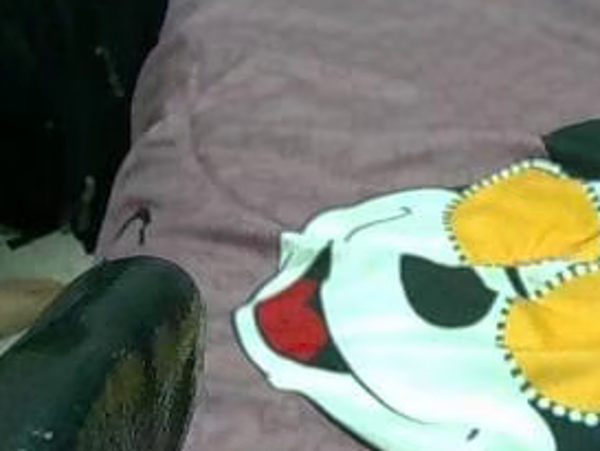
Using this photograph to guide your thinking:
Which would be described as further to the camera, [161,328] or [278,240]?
[278,240]

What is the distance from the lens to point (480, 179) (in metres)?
0.393

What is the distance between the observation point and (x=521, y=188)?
38.1cm

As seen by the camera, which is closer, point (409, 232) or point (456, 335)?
point (456, 335)

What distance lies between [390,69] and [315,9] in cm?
9.9

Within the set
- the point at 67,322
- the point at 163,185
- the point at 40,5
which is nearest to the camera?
the point at 67,322

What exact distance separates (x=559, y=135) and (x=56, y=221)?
0.788 meters

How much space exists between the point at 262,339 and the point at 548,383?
103 millimetres

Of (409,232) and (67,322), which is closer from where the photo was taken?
(67,322)

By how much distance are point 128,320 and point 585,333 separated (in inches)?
9.89

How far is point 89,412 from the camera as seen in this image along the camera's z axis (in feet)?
0.231

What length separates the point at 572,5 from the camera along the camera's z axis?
0.542 metres

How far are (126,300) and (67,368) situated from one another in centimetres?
1.4

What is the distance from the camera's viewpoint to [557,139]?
410 millimetres

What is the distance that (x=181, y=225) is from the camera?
394 millimetres

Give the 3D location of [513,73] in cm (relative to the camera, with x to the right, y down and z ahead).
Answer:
(11.7, -8.3, 47.9)

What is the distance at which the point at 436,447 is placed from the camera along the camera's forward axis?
272 millimetres

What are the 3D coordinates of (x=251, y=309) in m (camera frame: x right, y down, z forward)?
(-0.017, 0.032, 0.340)

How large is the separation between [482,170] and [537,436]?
156mm

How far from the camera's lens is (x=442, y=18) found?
54.5 cm

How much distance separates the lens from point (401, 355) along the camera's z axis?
0.308 meters

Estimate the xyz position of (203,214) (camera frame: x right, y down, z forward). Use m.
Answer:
(-0.040, -0.004, 0.393)

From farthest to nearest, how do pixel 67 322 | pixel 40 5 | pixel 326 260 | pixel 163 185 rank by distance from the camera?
1. pixel 40 5
2. pixel 163 185
3. pixel 326 260
4. pixel 67 322
